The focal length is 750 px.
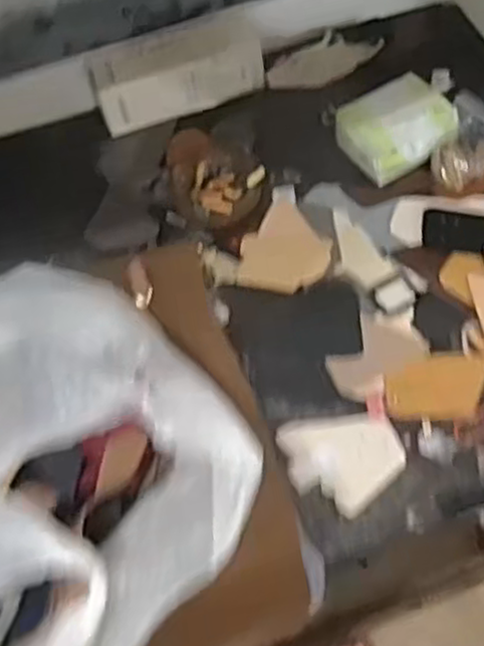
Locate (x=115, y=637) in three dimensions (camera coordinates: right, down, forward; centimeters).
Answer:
(-7.0, 17.5, 45.1)

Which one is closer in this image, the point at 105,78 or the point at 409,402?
the point at 409,402

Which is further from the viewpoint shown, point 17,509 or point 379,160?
point 379,160

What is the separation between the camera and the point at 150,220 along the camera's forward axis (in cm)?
86.8

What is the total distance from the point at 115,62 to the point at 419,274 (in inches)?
17.11

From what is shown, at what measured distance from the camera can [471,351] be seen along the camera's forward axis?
2.486 ft

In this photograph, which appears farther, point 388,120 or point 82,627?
point 388,120

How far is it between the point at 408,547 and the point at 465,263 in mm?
704

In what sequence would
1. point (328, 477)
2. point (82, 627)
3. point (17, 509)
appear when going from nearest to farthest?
point (82, 627)
point (17, 509)
point (328, 477)

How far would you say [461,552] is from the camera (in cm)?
134.0

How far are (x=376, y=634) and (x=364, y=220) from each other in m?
0.805

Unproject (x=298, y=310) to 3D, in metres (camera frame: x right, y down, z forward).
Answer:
(0.061, -0.015, 0.800)

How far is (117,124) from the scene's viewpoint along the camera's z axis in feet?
2.972

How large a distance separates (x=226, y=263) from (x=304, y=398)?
7.02 inches

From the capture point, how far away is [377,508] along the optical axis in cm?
70.9

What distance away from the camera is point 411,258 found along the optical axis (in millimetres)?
815

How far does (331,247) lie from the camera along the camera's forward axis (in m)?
0.828

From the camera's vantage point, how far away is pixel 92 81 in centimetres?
88.7

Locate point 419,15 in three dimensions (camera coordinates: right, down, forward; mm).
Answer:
(248, -429, 986)

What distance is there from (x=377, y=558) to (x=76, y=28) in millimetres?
1085

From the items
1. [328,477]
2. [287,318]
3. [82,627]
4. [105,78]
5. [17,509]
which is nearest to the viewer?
[82,627]

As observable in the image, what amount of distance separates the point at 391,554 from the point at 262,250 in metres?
0.742

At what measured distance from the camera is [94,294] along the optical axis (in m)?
0.590
